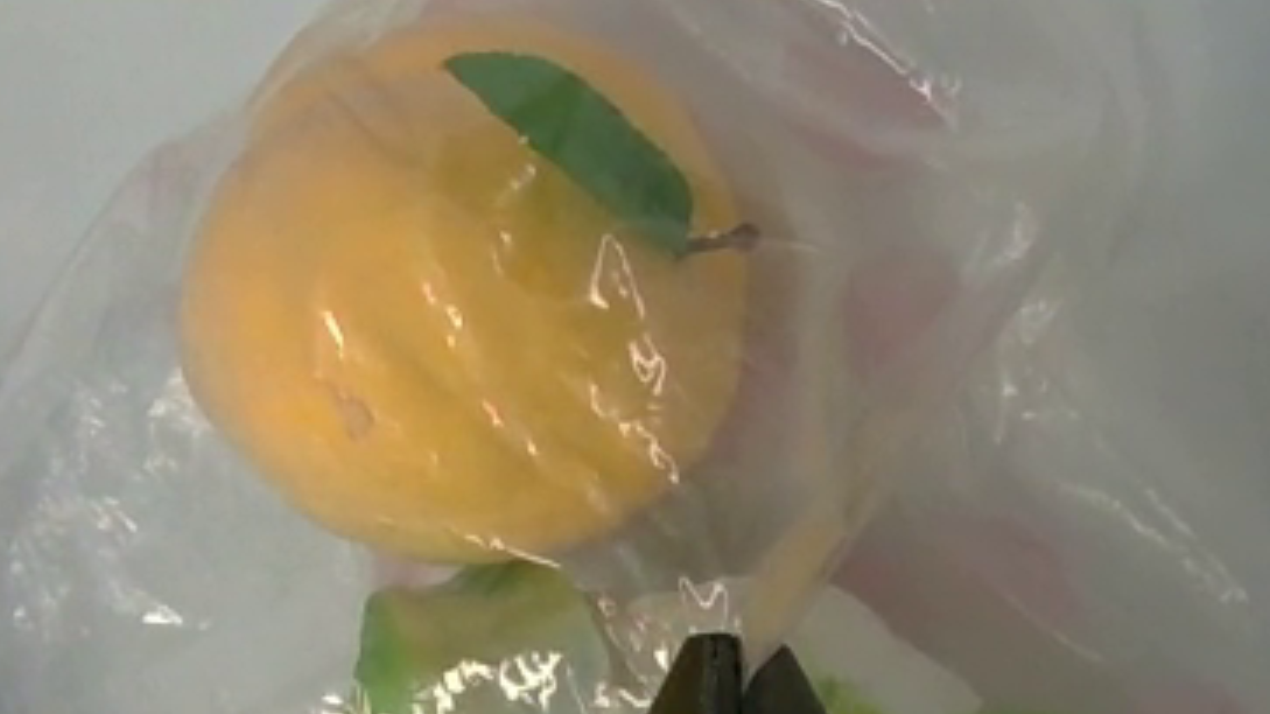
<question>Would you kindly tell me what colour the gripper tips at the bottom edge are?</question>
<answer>The gripper tips are black.</answer>
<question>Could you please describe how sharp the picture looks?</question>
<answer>The picture looks somewhat soft and hazy, with little fine detail.</answer>
<question>Find the depth of the orange located at column 474, row 306.</question>
<answer>16.1cm</answer>
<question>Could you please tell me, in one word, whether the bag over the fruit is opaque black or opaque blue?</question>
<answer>Transparent</answer>
